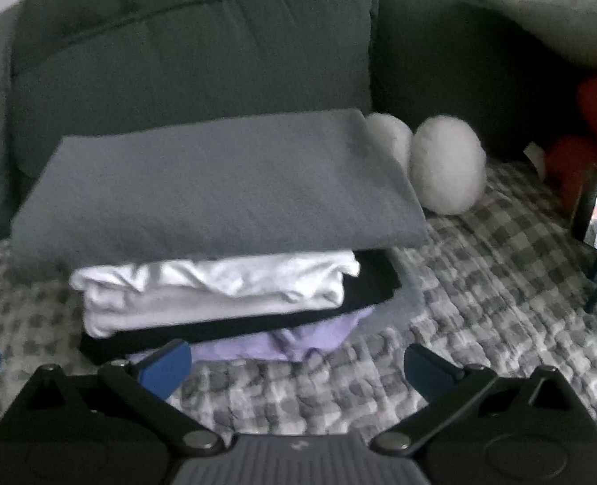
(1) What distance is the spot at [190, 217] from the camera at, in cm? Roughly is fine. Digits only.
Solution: 19
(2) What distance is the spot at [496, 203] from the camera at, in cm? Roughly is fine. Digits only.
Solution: 36
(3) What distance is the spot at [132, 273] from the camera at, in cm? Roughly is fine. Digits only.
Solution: 19
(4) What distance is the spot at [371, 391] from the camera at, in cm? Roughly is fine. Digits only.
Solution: 24
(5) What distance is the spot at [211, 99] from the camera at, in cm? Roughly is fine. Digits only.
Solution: 41
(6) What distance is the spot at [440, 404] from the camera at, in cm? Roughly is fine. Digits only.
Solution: 6
